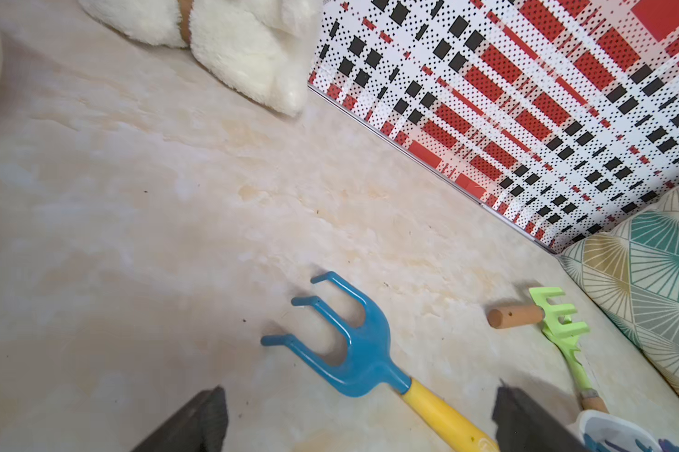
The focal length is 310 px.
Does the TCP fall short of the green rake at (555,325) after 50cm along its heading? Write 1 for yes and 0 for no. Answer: 0
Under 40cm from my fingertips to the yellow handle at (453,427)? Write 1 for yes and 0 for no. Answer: 1
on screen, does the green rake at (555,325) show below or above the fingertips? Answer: Above
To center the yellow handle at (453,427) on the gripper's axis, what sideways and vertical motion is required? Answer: Right: 74mm, then down: 148mm
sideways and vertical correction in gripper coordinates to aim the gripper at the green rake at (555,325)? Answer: Right: 264mm, then down: 205mm
